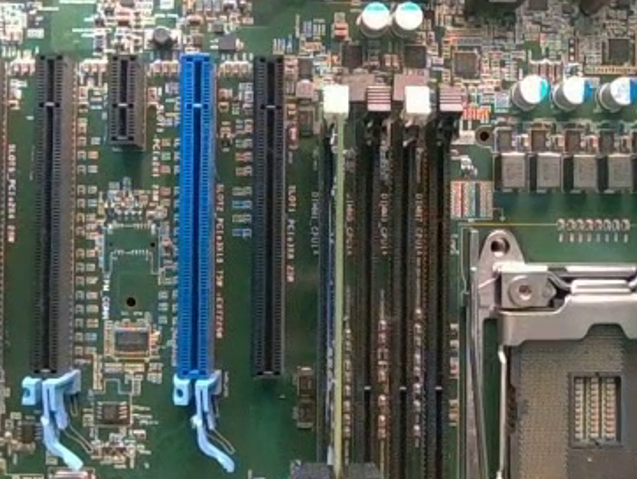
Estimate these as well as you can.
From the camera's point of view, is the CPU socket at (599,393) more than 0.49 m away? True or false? false
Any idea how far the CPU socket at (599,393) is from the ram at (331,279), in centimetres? About 8.6 cm apart.
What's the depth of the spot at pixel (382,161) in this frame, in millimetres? The camera is 202 mm from the spot at pixel (382,161).
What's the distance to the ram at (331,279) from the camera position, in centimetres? Close to 19.9 cm.
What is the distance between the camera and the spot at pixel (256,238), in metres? The camera is 0.199 m from the spot at pixel (256,238).
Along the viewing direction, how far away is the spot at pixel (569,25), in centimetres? 20.7 cm from the camera.
